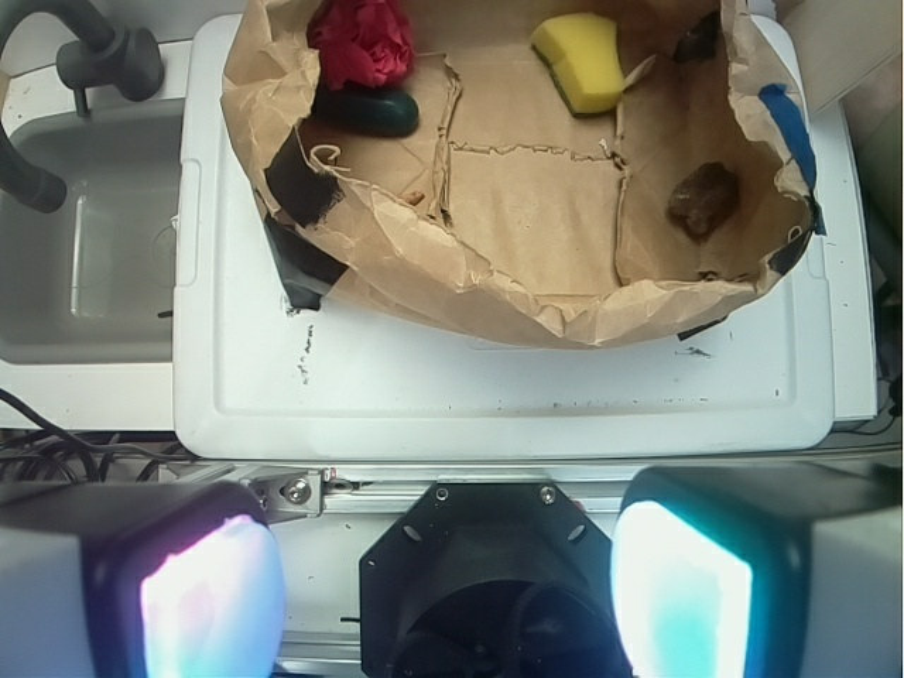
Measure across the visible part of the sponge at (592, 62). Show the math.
Real size ≈ 4.0 cm
Edges: (550, 71), (618, 58)
Size in the image = √((618 − 550)² + (71 − 58)²) = 69 px
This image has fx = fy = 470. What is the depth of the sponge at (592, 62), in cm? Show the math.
Distance = focal length × real size ÷ size in the image = 470 × 4.0 ÷ 69 = 27.2 cm
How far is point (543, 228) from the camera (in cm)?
28.0
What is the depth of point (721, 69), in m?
0.252
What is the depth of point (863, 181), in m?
0.281
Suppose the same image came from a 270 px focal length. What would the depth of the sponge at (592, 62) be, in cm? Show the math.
Distance = focal length × real size ÷ size in the image = 270 × 4.0 ÷ 69 = 15.7 cm
